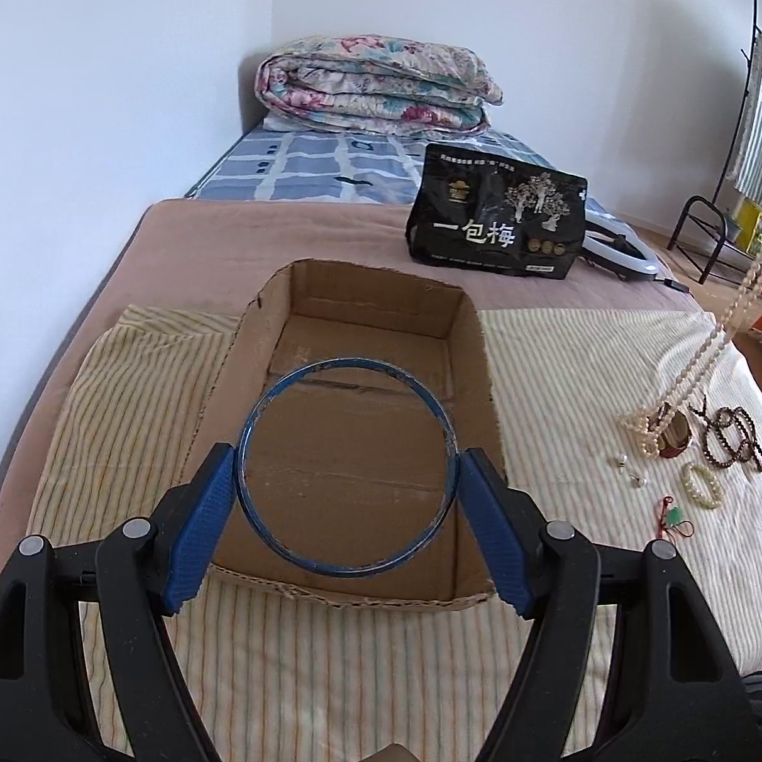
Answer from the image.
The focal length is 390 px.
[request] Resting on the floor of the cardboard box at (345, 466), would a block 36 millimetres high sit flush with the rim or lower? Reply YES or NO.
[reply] YES
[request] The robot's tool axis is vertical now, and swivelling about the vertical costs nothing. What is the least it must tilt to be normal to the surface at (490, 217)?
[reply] ~66 degrees
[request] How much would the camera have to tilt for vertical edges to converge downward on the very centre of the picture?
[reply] ~41 degrees
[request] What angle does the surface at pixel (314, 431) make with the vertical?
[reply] ~89 degrees
